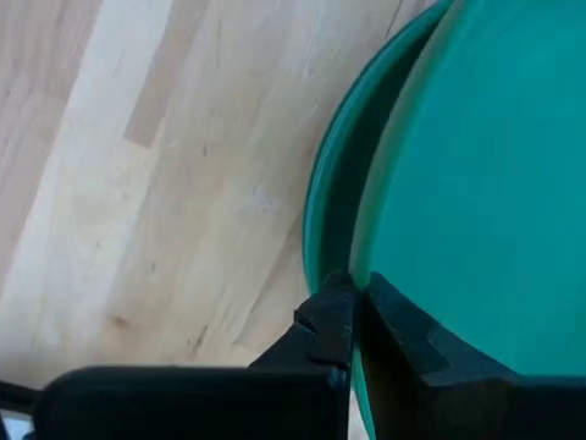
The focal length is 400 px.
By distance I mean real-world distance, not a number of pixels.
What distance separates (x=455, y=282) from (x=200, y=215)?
140mm

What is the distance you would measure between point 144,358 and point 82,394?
0.225 metres

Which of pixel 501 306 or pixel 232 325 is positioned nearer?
pixel 501 306

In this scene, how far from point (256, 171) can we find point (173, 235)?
0.058 m

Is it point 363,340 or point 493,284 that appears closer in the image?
point 363,340

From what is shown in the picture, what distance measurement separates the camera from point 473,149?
0.120 metres

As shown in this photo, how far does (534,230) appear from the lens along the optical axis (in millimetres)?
135

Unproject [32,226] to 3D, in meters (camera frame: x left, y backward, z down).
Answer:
(0.135, -0.207, 0.003)

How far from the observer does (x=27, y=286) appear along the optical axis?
0.707 ft

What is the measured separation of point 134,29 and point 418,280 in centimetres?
17.0

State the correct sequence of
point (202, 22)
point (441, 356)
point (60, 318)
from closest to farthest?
point (441, 356) < point (202, 22) < point (60, 318)

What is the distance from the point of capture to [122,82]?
194 mm

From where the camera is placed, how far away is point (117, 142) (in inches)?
7.94

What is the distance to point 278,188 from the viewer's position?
0.222m

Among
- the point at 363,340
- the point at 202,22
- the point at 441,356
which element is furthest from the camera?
the point at 202,22

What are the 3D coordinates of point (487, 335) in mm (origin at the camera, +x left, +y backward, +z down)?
(-70, -138, 41)

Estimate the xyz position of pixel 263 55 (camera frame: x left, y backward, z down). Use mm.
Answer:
(15, -200, -83)

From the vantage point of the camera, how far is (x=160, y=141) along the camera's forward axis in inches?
8.05

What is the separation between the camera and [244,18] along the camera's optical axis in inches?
7.65

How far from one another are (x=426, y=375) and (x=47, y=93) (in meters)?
0.208

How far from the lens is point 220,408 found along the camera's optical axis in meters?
0.036

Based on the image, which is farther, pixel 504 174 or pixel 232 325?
pixel 232 325

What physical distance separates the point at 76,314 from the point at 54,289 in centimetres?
1.9
